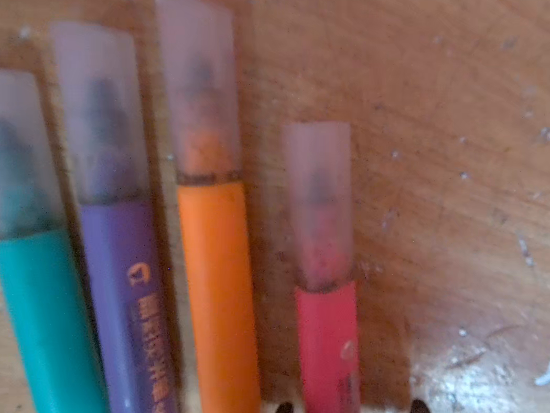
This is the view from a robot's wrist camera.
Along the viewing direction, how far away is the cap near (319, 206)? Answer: The cap near (319, 206) sits 80 mm from the camera.
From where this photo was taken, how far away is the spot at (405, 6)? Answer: The spot at (405, 6) lies at roughly 79 mm from the camera.
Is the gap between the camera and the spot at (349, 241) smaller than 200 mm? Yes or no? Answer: Yes.
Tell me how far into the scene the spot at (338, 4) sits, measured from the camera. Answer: The camera is separated from the spot at (338, 4) by 82 mm.
